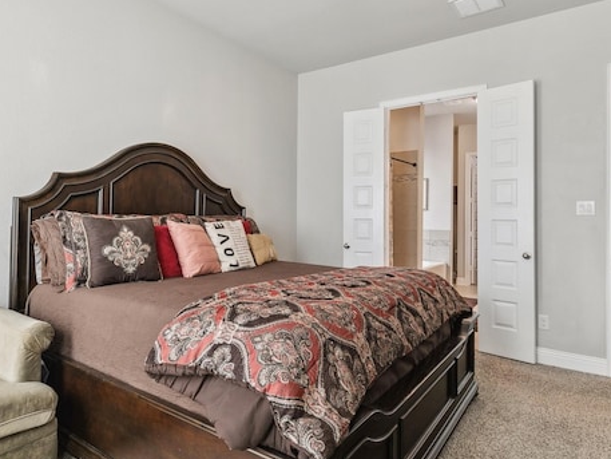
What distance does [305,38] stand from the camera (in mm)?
3861

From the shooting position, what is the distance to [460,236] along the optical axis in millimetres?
7295

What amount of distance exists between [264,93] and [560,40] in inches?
103

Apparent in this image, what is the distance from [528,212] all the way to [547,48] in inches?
52.0

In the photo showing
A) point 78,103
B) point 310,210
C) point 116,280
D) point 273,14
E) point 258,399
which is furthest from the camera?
point 310,210

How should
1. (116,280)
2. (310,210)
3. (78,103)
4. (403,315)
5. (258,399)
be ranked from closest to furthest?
1. (258,399)
2. (403,315)
3. (116,280)
4. (78,103)
5. (310,210)

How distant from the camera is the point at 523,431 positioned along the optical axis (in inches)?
94.8

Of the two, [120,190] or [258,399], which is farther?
[120,190]

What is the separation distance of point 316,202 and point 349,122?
940 millimetres

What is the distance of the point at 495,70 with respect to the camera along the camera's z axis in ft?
12.2

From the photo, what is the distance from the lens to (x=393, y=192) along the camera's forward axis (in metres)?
5.89

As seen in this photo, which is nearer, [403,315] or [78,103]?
[403,315]

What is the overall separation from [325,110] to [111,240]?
3050mm

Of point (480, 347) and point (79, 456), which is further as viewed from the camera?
point (480, 347)

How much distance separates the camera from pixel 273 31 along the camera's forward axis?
12.2ft

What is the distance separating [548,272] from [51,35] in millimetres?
3980

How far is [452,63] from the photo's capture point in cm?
390

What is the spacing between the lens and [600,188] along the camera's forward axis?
3.32 metres

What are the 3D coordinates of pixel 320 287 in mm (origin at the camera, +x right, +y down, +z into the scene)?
(62, 250, 1890)

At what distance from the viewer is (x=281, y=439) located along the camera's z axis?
1281mm

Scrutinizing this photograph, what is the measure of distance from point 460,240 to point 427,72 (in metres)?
3.92

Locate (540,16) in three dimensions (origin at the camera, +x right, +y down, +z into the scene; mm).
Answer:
(1894, -1720, 3495)

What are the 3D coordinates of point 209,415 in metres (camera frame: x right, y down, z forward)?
(-0.31, 0.59, 1.36)
